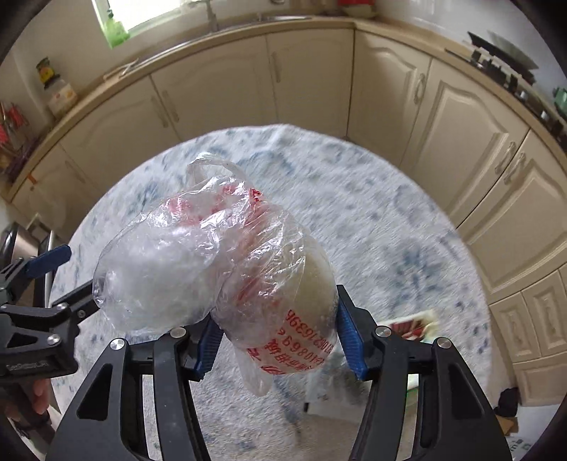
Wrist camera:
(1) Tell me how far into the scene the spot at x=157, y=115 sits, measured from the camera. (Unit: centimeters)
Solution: Looks like 60.8 cm.
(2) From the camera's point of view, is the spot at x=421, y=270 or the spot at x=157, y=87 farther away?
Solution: The spot at x=157, y=87 is further.
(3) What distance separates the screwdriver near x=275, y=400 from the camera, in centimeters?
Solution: I can't spot any screwdriver.
